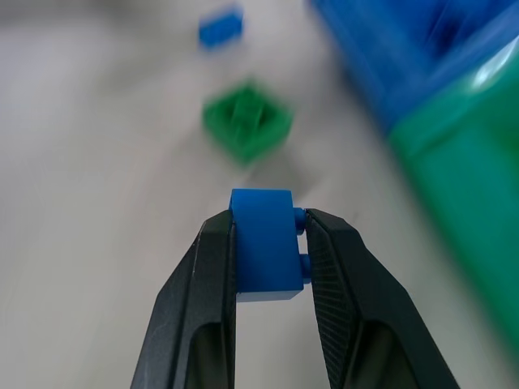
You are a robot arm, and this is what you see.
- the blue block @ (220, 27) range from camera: 0.208 meters
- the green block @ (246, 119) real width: 0.036 meters
